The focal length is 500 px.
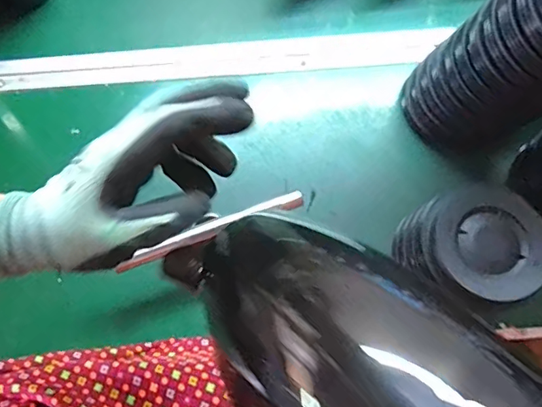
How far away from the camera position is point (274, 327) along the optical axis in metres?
0.36

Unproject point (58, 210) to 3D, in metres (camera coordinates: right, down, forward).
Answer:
(-0.125, 0.004, 0.279)

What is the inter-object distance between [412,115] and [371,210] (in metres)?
0.14

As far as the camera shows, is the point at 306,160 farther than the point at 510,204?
Yes

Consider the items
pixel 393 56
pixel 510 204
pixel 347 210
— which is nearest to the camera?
pixel 510 204

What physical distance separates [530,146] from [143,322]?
47.7cm

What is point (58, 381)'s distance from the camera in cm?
41.5

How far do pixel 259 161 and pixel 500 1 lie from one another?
11.08 inches

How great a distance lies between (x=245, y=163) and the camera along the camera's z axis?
596 mm

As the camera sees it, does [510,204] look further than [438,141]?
No

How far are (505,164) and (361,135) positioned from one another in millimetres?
169

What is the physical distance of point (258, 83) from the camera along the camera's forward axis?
628 millimetres

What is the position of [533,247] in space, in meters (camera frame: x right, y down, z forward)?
(0.242, 0.042, 0.517)

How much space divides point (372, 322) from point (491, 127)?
33.9 cm

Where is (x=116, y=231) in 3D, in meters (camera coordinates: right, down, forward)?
(-0.089, 0.016, 0.277)

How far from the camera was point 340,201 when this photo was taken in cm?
59.4

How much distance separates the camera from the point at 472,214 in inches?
20.41

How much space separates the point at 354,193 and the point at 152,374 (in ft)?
1.01

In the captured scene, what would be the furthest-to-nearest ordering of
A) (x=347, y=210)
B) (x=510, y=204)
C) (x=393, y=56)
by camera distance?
(x=393, y=56) > (x=347, y=210) > (x=510, y=204)

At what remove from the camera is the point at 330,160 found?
24.03 inches

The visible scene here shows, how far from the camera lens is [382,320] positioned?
36.4 cm

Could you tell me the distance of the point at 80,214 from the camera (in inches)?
10.91
